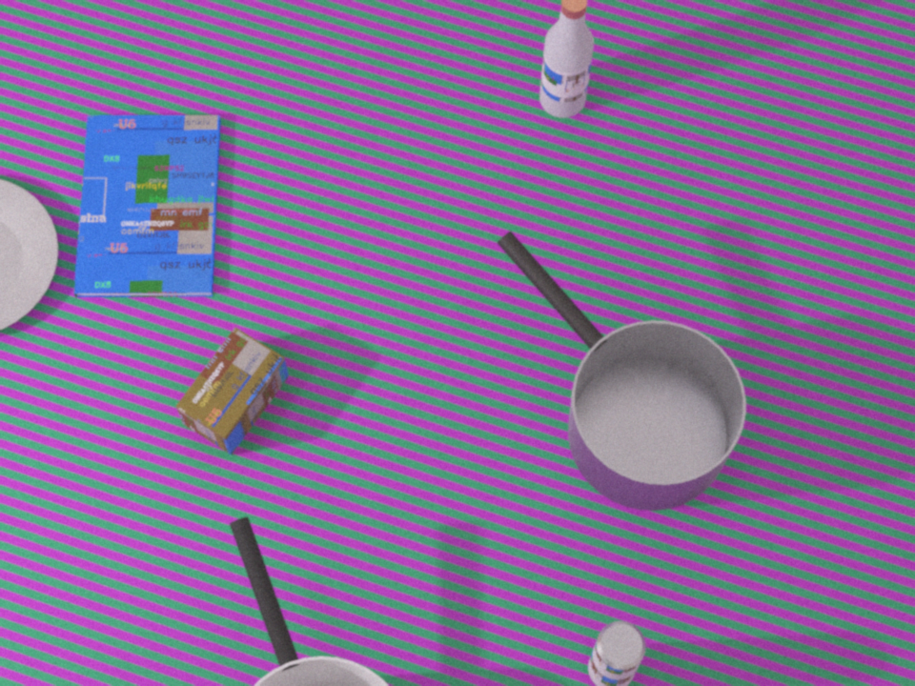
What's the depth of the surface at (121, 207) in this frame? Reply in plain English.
Somewhere near 7.5 feet.

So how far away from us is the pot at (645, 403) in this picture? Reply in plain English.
Around 7.2 feet.

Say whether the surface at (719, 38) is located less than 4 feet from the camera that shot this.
No

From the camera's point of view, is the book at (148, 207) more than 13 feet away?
No

